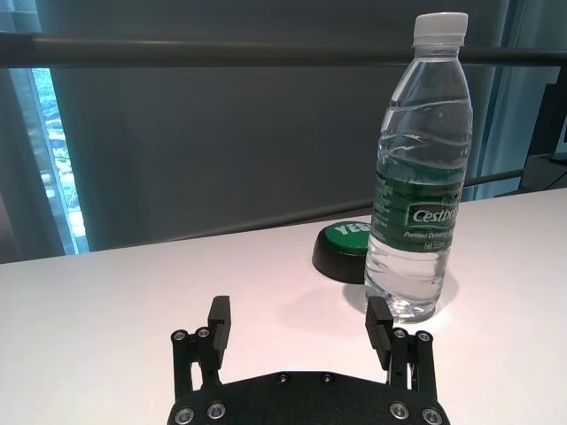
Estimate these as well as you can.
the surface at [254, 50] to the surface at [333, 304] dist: 0.46 meters
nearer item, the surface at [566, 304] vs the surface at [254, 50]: the surface at [566, 304]
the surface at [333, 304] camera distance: 0.31 meters
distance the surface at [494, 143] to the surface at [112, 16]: 1.23 meters
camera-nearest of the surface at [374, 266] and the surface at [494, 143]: the surface at [374, 266]
